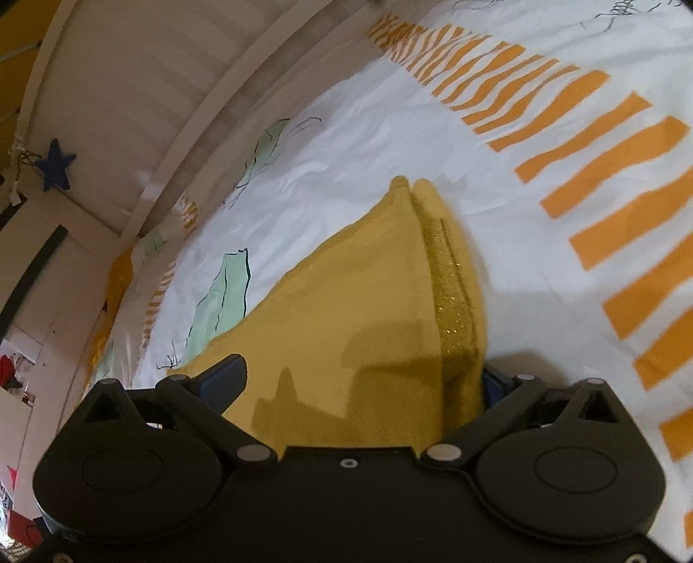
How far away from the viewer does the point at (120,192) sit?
100.3 centimetres
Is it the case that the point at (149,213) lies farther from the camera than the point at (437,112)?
Yes
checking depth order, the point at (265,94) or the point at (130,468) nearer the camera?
The point at (130,468)
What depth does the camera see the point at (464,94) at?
21.1 centimetres
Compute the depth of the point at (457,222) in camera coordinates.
15.1 centimetres
